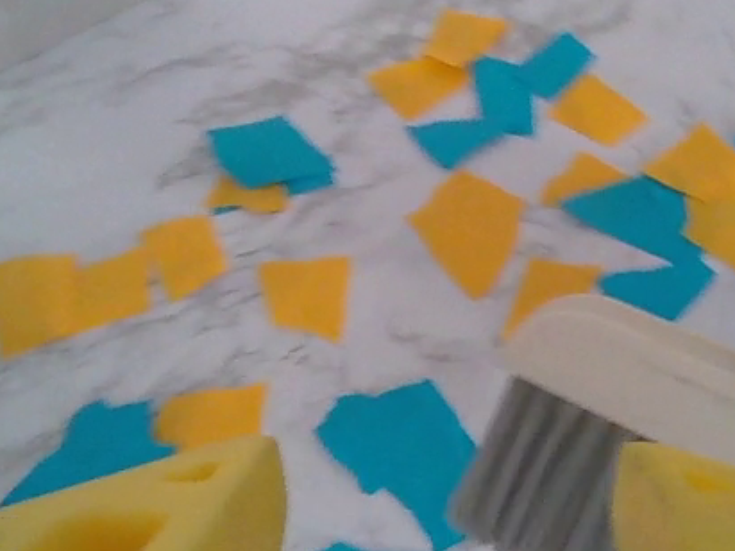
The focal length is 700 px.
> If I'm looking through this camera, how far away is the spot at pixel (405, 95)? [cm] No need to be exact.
46 centimeters from the camera.
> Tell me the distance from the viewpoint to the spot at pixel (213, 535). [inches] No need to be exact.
That's 3 inches.
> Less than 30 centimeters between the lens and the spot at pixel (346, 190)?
no
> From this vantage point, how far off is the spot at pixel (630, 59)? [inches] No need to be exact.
I'd estimate 18 inches.
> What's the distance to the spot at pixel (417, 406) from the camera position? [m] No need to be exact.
Approximately 0.34 meters.
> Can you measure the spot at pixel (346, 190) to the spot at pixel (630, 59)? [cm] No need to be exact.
It comes to 22 centimeters.
